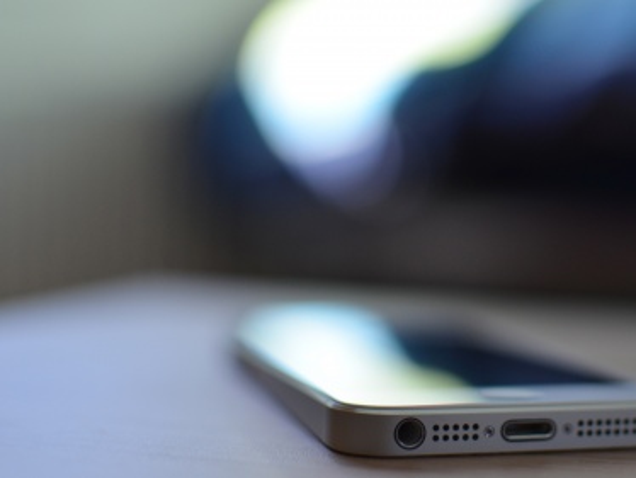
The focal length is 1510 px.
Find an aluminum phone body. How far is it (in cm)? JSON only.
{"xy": [482, 417], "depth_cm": 26.6}
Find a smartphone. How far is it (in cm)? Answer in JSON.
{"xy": [441, 385], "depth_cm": 28.6}
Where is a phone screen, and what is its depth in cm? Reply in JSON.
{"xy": [391, 358], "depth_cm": 32.7}
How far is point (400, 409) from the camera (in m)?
0.261
